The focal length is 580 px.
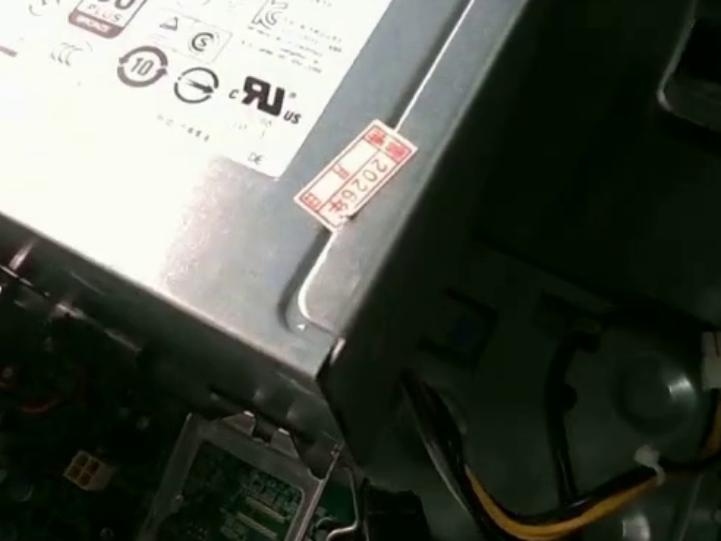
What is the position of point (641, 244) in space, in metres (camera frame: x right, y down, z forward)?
(0.087, -0.008, 0.181)

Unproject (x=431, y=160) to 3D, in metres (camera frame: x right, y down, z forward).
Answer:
(0.009, -0.013, 0.070)

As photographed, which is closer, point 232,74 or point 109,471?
point 232,74

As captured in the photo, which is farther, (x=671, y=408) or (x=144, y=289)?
(x=671, y=408)

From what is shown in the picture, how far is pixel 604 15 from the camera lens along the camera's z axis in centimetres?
12.2

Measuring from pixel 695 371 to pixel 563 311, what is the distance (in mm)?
50

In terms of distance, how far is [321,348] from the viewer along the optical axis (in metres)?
0.062

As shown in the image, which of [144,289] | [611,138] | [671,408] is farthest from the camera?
[671,408]

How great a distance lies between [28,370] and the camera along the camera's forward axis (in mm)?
205

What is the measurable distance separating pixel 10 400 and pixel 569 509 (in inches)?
7.38

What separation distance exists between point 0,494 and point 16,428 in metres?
0.022

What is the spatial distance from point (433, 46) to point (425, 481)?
0.159 meters

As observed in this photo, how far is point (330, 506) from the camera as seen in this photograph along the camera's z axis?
17.4 cm

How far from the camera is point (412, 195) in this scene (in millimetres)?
69

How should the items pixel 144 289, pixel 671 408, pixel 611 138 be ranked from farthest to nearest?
1. pixel 671 408
2. pixel 611 138
3. pixel 144 289

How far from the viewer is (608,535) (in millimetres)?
191

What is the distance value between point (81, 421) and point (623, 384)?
0.194m

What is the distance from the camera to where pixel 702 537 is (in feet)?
0.606

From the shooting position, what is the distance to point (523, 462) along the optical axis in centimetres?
20.0

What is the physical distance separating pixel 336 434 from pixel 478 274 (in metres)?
0.121

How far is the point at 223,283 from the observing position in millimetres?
66

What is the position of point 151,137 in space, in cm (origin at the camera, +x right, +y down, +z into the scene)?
(-2.6, -1.7, 7.3)

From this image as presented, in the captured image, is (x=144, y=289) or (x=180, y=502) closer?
(x=144, y=289)
